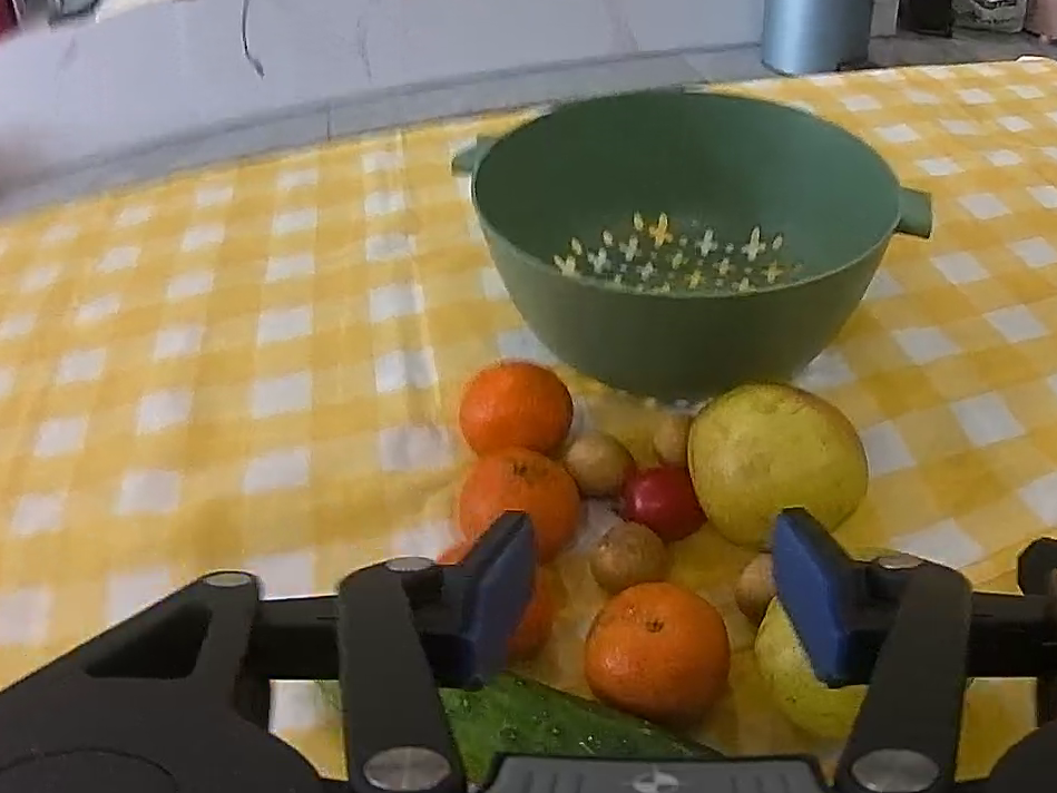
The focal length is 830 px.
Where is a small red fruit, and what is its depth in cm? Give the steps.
Pixel: (662, 501)
Edges: (643, 467), (672, 542)
Apparent size = √((672 - 643)² + (542 - 467)²) = 80 px
Physical size ≈ 3.0 cm
Depth = focal length · physical size / apparent size = 830 · 3.0 / 80 = 31.1 cm
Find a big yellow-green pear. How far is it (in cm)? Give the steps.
Pixel: (776, 462)
Edges: (693, 484), (861, 440)
Apparent size = √((861 - 693)² + (484 - 440)²) = 174 px
Physical size ≈ 6.2 cm
Depth = focal length · physical size / apparent size = 830 · 6.2 / 174 = 29.6 cm
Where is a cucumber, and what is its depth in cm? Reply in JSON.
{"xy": [563, 722], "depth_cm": 21.6}
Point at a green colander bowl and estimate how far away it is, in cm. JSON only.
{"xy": [683, 245], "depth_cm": 46.9}
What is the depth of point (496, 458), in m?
0.300
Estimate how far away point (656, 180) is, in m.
0.451
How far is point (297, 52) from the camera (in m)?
1.537
